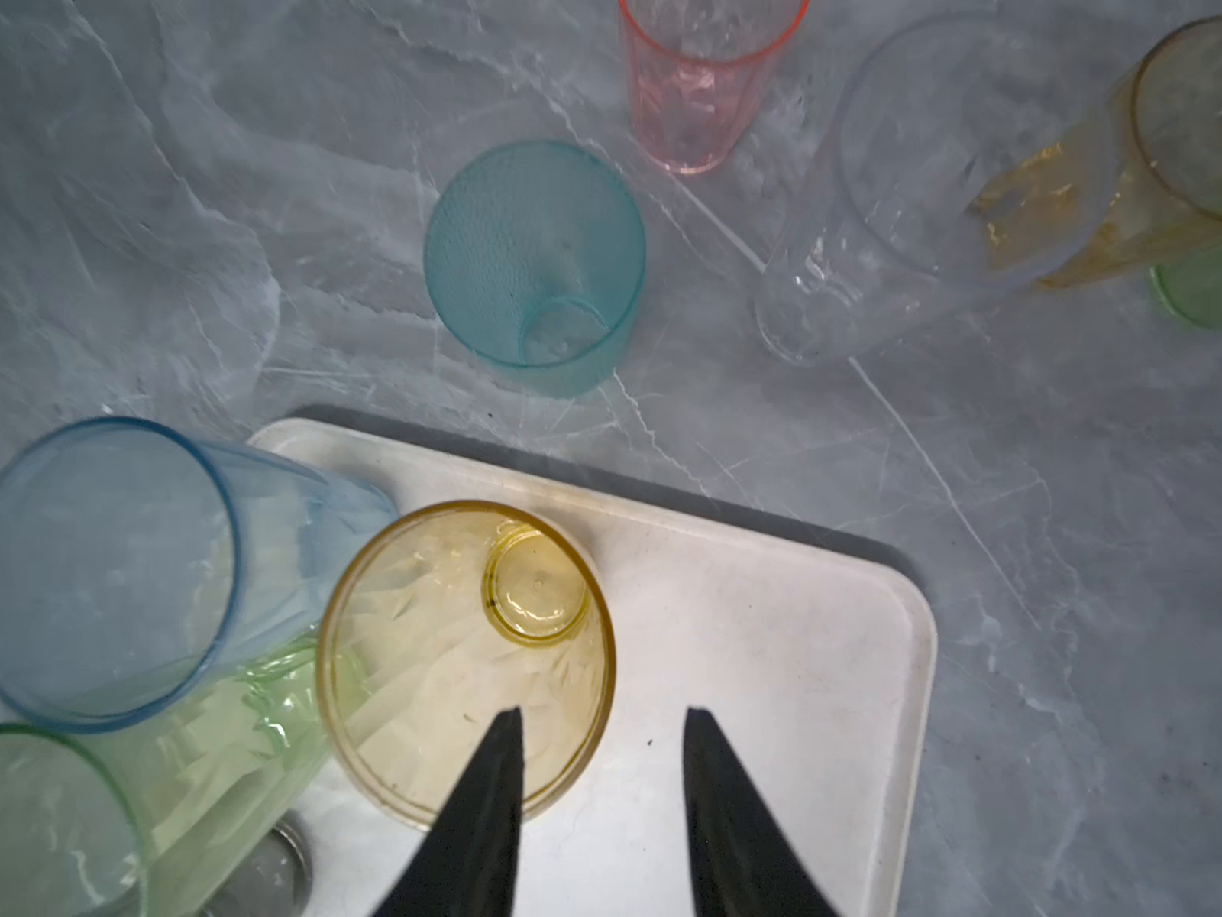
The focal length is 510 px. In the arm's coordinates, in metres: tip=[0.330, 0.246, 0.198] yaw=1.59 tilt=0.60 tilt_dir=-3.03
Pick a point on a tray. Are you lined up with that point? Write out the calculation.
Tray: at (783, 635)
Spot straight below the gripper: (614, 590)
Offset right in the image ≈ 0.089 m
Offset up in the image ≈ -0.023 m
Image right, in the arm's axes = (cos(yaw), sin(yaw)) = (cos(1.59), sin(1.59)) = (-0.019, 1.000)
Image up, in the arm's axes = (-sin(yaw), cos(yaw)) = (-1.000, -0.019)
Move = offset right × image right + offset up × image up = 0.089 × (-0.019, 1.000) + (-0.023) × (-1.000, -0.019) = (0.021, 0.089) m
Target = tip + move = (0.330, 0.246) + (0.021, 0.089) = (0.351, 0.335) m
Length of the move = √(0.021² + 0.089²) = 0.091 m
Lined up (within 0.02 m)? 0.091 ≥ 0.02, so no
